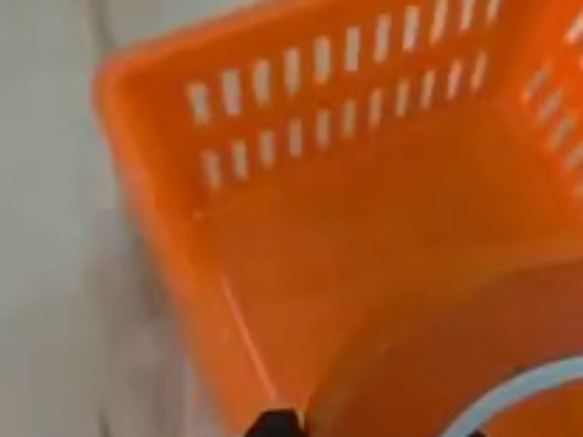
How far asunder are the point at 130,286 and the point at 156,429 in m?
0.035

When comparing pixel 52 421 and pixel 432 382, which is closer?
pixel 432 382

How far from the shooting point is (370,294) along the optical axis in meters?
0.216

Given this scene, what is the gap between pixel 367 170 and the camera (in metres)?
0.225

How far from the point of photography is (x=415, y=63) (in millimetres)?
203

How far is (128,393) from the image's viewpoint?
0.208 meters

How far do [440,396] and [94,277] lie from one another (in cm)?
14.4

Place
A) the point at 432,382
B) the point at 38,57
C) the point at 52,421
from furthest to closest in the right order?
1. the point at 38,57
2. the point at 52,421
3. the point at 432,382

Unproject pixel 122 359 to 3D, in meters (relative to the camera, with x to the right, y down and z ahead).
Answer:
(-0.039, 0.033, 0.211)

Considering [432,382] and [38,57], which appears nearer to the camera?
[432,382]

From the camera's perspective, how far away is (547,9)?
20.5cm

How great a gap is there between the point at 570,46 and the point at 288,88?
0.210 feet

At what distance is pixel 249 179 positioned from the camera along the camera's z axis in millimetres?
216

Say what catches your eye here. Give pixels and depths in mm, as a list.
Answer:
- orange basket [516, 201]: 226 mm

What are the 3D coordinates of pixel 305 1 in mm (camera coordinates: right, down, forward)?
(3, -40, 175)

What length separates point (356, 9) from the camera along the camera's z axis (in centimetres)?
18.2

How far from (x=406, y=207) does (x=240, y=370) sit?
8.1 centimetres

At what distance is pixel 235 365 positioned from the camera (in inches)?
6.23
